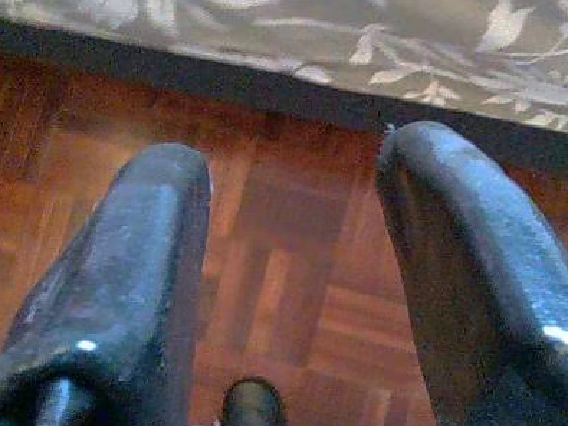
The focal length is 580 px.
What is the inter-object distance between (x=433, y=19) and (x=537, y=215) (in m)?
0.385

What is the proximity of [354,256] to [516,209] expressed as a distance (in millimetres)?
650

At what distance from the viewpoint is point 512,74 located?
1.474 ft

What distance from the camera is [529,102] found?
47.6 cm

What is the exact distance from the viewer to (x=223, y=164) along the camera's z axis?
725 millimetres

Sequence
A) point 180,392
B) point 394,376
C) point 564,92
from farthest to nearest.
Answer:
point 394,376, point 564,92, point 180,392

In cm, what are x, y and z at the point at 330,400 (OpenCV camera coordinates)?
(5.5, 23.1, 70.5)

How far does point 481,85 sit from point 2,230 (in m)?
0.594

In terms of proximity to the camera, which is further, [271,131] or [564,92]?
[271,131]

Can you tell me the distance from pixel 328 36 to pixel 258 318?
0.376 m

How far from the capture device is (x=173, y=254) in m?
0.065

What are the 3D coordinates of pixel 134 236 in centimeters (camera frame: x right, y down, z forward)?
(-1.7, 0.3, 6.5)

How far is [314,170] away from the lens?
719mm

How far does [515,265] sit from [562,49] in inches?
16.32

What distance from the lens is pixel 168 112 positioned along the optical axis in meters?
0.729

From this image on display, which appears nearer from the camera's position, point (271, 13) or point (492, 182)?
point (492, 182)

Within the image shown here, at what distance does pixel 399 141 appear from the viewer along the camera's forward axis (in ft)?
0.298

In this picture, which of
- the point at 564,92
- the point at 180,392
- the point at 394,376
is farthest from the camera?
the point at 394,376

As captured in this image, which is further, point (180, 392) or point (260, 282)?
point (260, 282)

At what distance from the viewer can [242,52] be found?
51.7cm

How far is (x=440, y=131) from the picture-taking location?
0.087 meters

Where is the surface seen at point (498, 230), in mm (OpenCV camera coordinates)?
(24, 2, 64)
